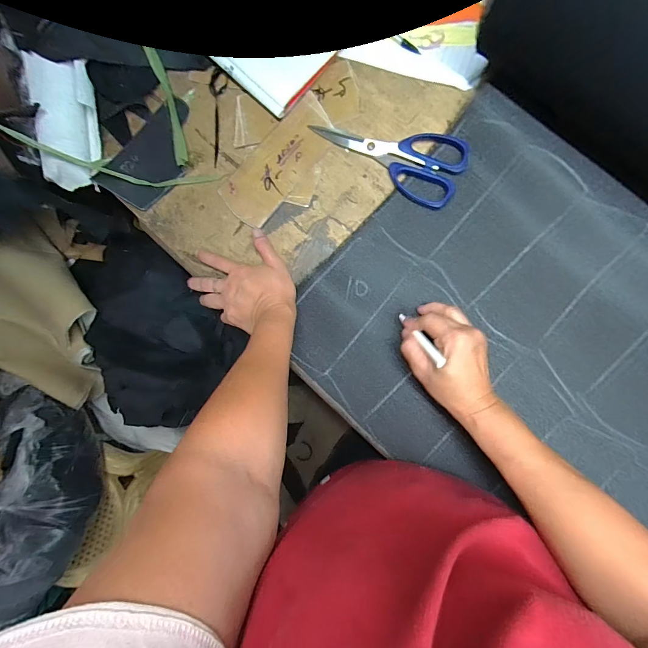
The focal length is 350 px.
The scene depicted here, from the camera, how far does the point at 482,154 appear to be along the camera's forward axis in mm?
395

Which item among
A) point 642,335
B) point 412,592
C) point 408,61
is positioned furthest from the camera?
point 408,61

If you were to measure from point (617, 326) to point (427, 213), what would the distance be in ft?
0.779

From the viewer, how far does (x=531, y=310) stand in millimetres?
395

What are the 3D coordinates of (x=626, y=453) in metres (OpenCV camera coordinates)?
(0.322, 0.138, 0.377)

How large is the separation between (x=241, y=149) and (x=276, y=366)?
292 millimetres

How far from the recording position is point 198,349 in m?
0.605

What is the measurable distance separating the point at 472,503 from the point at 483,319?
19.3 cm

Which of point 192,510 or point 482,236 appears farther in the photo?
point 482,236

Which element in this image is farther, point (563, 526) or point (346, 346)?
point (346, 346)

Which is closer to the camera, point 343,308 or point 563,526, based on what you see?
point 563,526

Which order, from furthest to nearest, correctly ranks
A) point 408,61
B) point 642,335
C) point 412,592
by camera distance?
point 408,61
point 642,335
point 412,592

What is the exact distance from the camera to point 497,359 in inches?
15.69

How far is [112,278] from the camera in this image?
0.623 metres

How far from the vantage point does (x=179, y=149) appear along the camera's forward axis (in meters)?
0.446

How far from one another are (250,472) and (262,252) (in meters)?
0.268

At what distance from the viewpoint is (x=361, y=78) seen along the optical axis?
42.8cm

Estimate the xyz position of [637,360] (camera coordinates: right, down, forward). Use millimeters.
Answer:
(335, 39, 377)

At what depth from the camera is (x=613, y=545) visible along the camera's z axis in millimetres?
256

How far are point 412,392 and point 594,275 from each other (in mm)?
232

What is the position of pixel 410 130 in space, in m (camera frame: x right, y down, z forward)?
(0.103, -0.230, 0.421)

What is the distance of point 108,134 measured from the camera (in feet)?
1.509

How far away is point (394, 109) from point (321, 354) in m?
0.306
